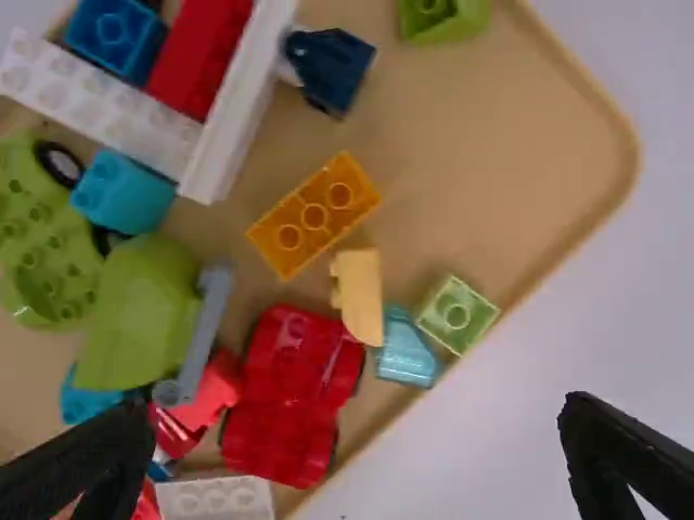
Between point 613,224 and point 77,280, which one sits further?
point 613,224

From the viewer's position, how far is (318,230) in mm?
212

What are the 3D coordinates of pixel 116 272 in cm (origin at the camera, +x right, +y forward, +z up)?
(-10.0, 17.4, -0.3)

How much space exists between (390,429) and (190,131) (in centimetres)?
19.6

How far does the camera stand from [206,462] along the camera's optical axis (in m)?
0.246

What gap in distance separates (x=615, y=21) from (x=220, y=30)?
0.661 ft

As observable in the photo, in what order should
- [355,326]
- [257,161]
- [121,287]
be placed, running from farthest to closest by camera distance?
[257,161], [355,326], [121,287]

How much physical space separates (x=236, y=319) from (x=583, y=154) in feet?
0.692

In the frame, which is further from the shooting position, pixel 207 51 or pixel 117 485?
pixel 207 51

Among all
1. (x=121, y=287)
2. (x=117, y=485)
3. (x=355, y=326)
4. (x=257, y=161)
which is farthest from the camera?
(x=257, y=161)

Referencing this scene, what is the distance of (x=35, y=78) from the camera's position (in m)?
0.194

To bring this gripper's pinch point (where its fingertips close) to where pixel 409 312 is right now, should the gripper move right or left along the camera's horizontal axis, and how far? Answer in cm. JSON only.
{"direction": "right", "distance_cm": 2.8}

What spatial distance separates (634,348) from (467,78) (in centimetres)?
18.2

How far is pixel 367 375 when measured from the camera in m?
0.244

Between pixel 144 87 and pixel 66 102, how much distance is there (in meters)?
0.037

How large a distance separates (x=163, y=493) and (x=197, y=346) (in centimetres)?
10.6

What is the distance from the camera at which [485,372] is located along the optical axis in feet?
0.811

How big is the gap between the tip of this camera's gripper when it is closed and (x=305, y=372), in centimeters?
12.3

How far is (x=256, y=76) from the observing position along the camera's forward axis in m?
0.183

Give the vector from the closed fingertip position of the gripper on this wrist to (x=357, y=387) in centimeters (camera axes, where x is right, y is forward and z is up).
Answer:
(0.0, 12.5, -2.9)

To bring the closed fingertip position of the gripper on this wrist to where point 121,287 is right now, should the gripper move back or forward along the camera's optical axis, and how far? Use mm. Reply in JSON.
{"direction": "forward", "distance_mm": 78}

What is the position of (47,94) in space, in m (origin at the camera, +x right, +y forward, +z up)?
(-0.145, 0.196, 0.079)

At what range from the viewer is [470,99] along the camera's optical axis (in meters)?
0.222

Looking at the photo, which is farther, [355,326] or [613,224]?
[613,224]

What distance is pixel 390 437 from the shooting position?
0.830ft

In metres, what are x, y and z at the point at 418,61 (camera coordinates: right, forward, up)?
(0.032, 0.220, 0.106)

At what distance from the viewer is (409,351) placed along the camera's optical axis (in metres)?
0.217
